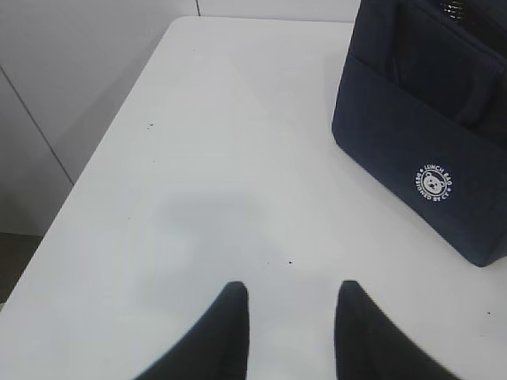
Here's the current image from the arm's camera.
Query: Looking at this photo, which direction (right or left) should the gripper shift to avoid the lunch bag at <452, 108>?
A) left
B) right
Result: A)
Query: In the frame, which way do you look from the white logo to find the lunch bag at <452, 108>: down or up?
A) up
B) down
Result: A)
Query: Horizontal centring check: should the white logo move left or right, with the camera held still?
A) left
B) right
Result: A)
